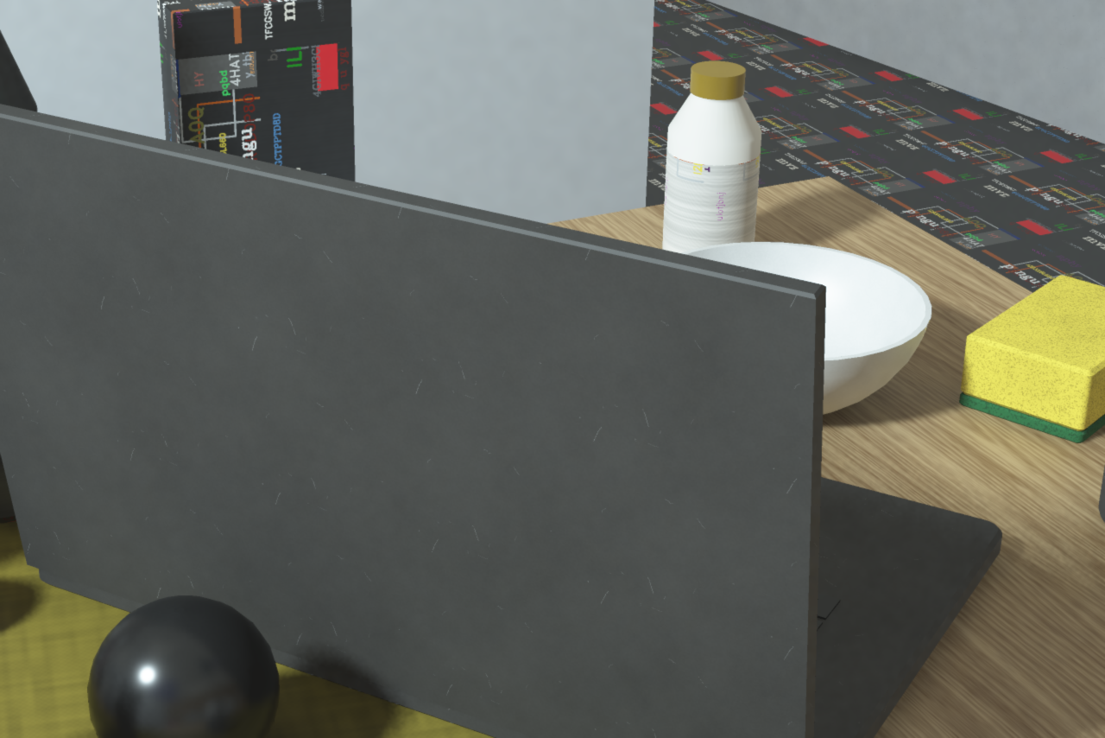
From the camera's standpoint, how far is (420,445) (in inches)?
27.41

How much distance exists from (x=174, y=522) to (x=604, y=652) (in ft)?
0.60

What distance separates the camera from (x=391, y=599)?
74.5 cm

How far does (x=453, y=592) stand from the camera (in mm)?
726

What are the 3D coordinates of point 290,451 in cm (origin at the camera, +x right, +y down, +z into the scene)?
(-9.3, 2.9, 73.0)

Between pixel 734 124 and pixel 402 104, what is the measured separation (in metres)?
0.38

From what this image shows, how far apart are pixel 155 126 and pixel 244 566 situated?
64.9 cm

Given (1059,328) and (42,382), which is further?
(1059,328)

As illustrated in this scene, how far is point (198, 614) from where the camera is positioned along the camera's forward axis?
70.8 centimetres

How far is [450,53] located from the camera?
1.44 metres

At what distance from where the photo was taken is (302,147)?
109.6 cm

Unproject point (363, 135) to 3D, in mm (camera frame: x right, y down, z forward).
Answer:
(-132, -163, 1436)

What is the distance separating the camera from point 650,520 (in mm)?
662

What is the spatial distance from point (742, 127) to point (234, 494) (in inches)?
18.43

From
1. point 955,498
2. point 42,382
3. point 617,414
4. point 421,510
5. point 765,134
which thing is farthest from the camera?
point 765,134

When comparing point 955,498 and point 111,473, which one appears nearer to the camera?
point 111,473

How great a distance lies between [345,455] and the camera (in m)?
0.72
